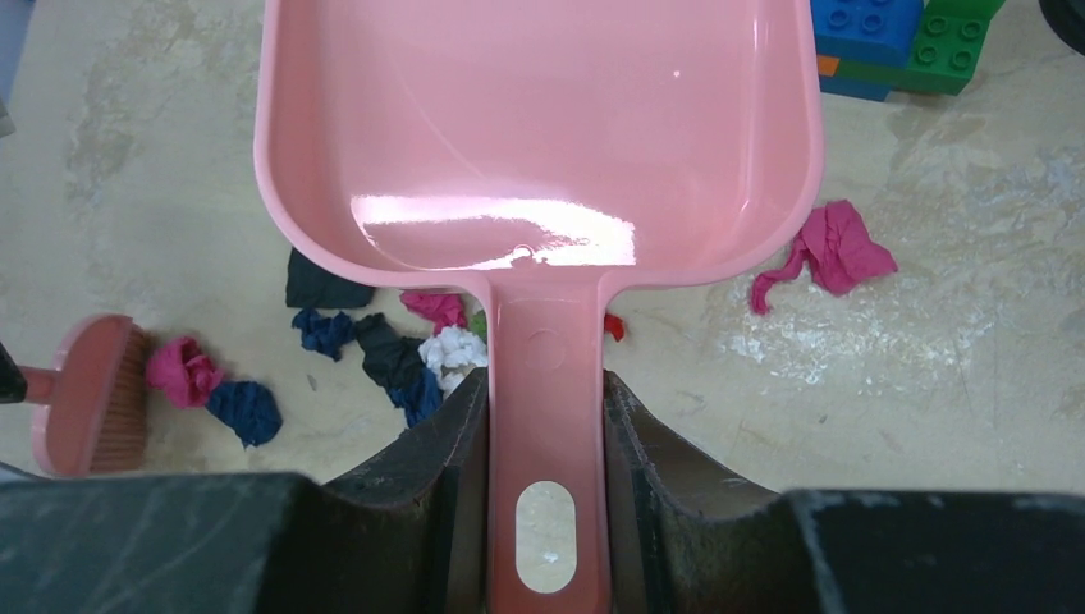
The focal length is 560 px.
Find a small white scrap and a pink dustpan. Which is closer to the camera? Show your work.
Small white scrap: at (453, 351), depth ≈ 37.9 cm
Pink dustpan: at (540, 154), depth ≈ 15.3 cm
Depths: 15.3 < 37.9
Answer: pink dustpan
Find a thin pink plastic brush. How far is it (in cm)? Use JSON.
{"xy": [88, 393], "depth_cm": 38.2}
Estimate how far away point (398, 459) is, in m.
0.09
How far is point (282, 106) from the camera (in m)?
0.14
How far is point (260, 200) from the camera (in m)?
0.45
